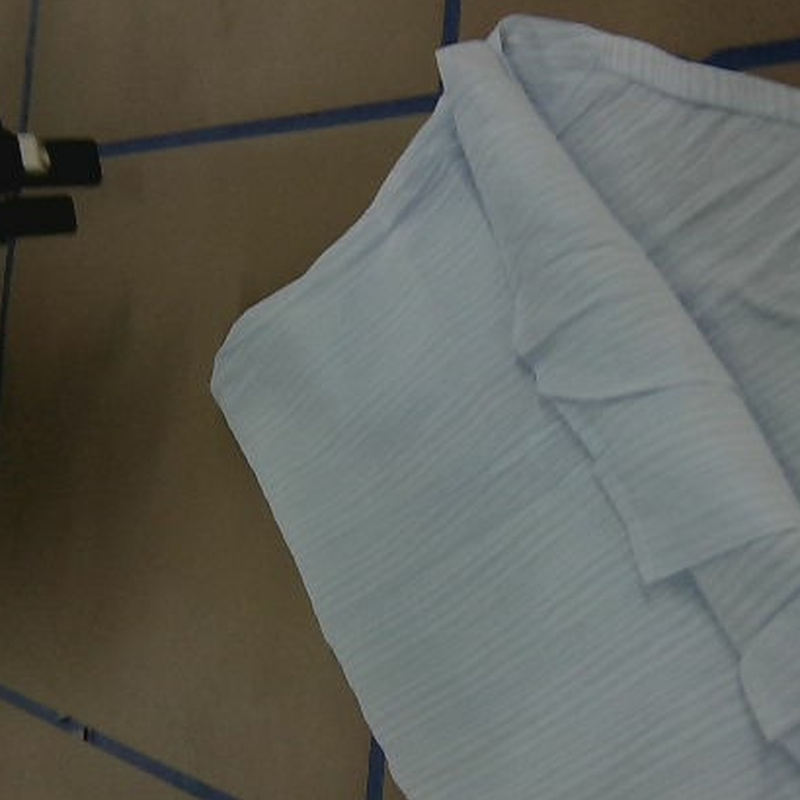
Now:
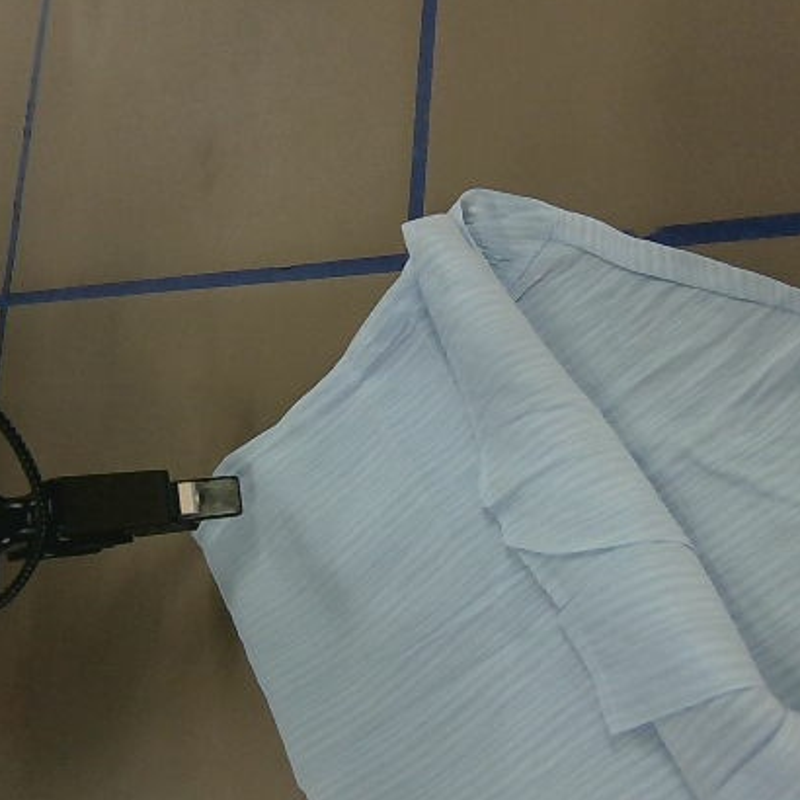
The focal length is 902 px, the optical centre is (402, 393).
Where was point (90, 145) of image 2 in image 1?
out of view
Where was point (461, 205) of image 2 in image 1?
[500, 34]
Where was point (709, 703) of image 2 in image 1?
[750, 547]
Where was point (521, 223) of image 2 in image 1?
[564, 52]
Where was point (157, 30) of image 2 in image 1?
out of view
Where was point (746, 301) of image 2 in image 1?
out of view
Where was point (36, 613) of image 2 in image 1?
[61, 477]
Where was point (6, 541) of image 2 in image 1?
moved
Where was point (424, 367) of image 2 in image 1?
[456, 213]
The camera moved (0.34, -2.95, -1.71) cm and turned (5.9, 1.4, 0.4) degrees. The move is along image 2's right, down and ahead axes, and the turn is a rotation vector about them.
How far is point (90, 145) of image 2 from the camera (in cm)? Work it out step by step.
In image 1: out of view, so can't triangulate
Depth by eye ≈ 67.6 cm
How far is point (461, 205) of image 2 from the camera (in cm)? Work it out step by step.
In image 1: (500, 34)
Lens distortion: small
Corrected for the turn = (500, 34) rotated by (-5.9, -1.4, -0.4) degrees = (473, 138)
Shift in y = 138 − 205 = -67 px
Pixels from centre = 138 − 393 = -255 px
Depth = (focal length × move down − pixels from centre × move ahead) ÷ shift = (902 × (-2.95) − (-255) × (-1.71)) ÷ (-67) = (-2660.9 − 436.05) ÷ (-67) = -3096.95 ÷ (-67) = 46.2 cm
